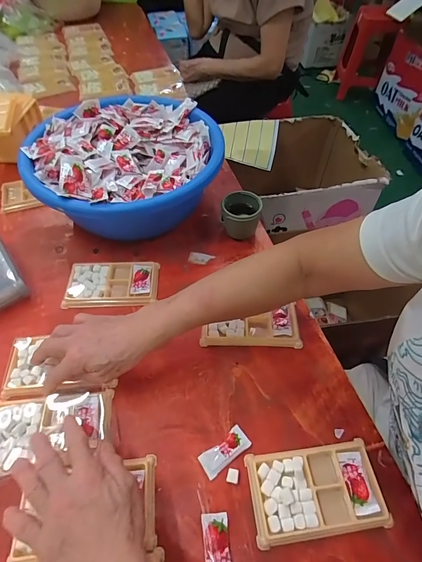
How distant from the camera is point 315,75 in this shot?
2.348m

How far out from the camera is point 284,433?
1.252 ft

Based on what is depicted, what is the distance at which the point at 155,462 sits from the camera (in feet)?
1.190

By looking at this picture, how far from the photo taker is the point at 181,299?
0.364m

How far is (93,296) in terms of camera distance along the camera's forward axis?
48.3cm

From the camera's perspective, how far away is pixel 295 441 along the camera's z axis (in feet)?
1.237

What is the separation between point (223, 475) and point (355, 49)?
2.702m

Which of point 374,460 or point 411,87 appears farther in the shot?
point 411,87

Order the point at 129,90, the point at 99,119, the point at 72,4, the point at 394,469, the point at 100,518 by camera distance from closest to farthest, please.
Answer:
1. the point at 100,518
2. the point at 394,469
3. the point at 99,119
4. the point at 129,90
5. the point at 72,4

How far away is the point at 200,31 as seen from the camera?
1118mm

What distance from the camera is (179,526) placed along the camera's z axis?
0.333 metres

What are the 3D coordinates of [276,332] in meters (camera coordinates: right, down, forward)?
(0.091, 0.071, 0.447)

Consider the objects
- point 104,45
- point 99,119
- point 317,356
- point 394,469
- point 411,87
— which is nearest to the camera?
point 394,469

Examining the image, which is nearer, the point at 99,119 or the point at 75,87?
the point at 99,119

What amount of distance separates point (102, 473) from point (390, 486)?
0.988ft

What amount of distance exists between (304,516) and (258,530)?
4.8cm

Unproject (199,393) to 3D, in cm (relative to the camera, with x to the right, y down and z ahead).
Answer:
(-1.5, 14.1, 40.8)

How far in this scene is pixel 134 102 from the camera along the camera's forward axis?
608 mm

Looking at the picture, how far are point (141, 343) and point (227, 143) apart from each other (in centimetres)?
91.2

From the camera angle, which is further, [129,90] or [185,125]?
[129,90]

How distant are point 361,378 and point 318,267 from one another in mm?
336

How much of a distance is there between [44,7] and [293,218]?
1239 mm

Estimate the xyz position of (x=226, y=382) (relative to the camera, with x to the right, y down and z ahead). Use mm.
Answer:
(20, 131, 416)
